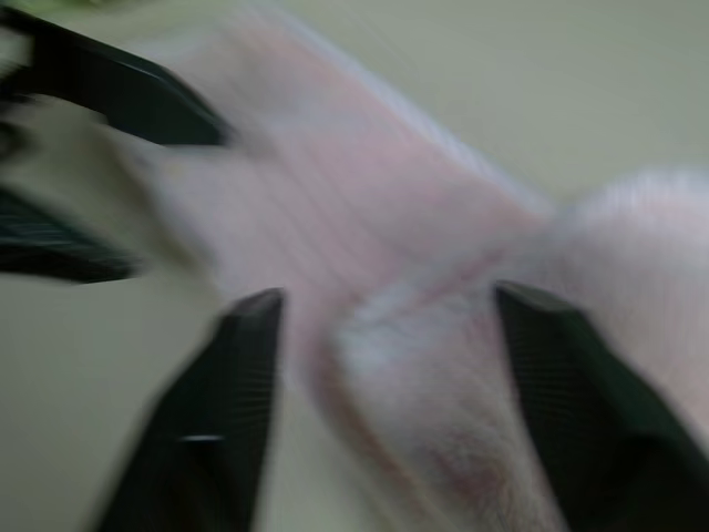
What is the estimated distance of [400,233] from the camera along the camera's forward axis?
0.529ft

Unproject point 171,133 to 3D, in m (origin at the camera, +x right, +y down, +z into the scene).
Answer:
(-0.063, -0.047, 0.154)

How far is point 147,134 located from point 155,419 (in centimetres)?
12.1

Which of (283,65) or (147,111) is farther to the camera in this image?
(283,65)

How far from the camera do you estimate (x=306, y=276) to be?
0.15 meters

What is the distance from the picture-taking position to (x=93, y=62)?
140 millimetres

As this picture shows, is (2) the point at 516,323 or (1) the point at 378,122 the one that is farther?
(1) the point at 378,122

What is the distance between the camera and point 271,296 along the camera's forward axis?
10.2 centimetres

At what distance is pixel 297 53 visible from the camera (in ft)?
0.76

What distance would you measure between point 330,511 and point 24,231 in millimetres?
97

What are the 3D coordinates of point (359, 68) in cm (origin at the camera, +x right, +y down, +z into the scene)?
(0.5, -10.0, 22.1)

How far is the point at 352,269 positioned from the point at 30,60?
12.4 cm

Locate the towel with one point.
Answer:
(443, 367)

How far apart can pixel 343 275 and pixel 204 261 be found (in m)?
0.05

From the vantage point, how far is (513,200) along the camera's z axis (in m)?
0.16

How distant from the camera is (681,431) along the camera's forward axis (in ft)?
0.20

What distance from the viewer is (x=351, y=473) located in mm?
110

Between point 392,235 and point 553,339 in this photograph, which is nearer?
point 553,339
